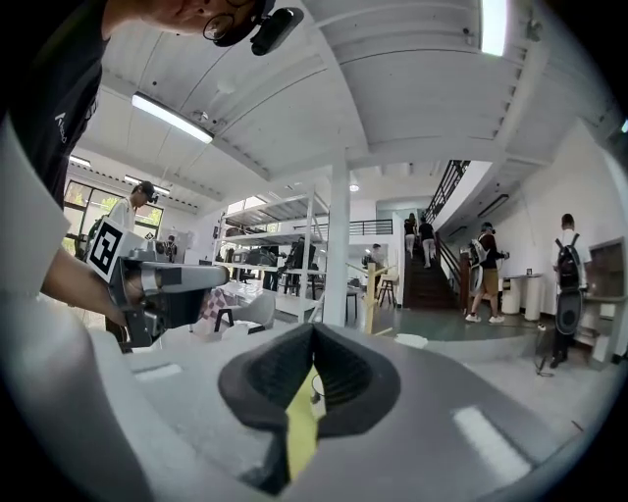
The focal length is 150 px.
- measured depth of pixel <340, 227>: 1.99 m
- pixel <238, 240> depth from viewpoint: 2.33 m
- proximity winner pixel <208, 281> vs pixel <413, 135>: Pixel <208, 281>
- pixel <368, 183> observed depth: 8.39 m
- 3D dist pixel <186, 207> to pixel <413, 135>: 6.82 m
